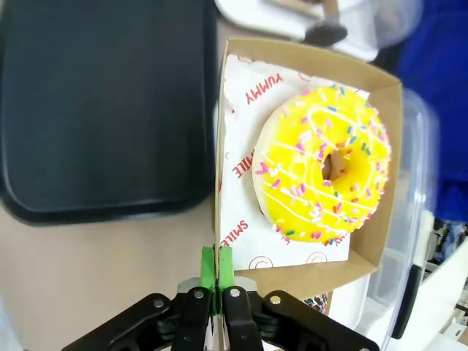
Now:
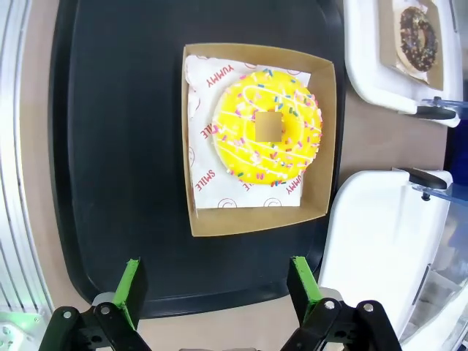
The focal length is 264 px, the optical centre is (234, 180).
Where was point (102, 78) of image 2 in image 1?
[33, 32]
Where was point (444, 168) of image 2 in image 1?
hidden
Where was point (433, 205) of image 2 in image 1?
hidden
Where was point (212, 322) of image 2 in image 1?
[116, 244]
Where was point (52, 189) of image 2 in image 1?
out of view
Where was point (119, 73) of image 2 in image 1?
[44, 27]
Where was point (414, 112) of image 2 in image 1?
[304, 38]
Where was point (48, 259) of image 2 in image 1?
out of view
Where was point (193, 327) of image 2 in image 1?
[98, 248]
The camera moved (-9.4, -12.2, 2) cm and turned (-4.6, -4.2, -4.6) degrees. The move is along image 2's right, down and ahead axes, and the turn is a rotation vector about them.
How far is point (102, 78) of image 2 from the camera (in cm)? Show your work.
Match in image 1: (33, 32)
Lens distortion: too large to triangulate
Depth ≈ 18.3 cm
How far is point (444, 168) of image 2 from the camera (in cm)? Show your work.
Match in image 1: hidden, so can't triangulate
Depth ≈ 37.6 cm
